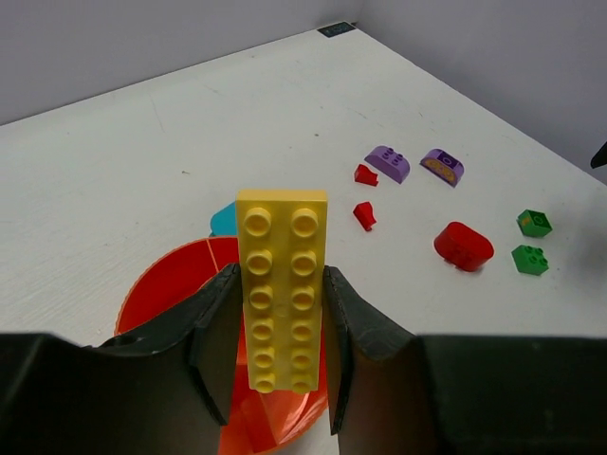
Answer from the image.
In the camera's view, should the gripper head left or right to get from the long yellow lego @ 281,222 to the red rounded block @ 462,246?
right

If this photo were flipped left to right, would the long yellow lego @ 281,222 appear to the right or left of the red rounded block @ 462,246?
right

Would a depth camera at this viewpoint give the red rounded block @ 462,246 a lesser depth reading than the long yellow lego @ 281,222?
no

